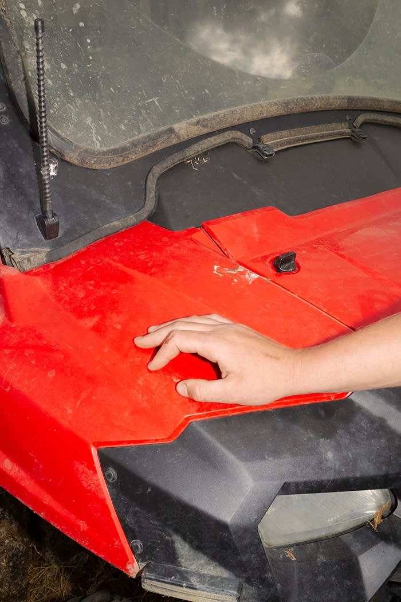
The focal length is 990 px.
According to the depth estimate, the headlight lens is 1151 mm from the camera.
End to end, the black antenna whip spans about 262 mm.
